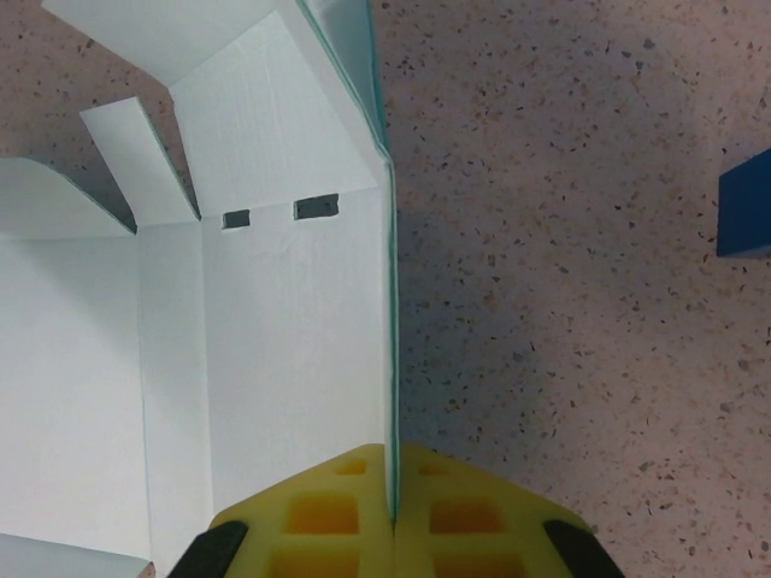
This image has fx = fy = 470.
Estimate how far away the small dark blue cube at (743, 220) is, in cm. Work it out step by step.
Actual span ≈ 3.3 cm
Edges: (743, 163), (743, 257)
Span in the image = 257 - 163 = 94 px
Distance = focal length * actual span / span in the image = 470 * 3.3 / 94 = 16.5 cm
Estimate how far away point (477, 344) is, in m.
0.192
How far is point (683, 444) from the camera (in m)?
0.177
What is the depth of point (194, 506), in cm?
19.0
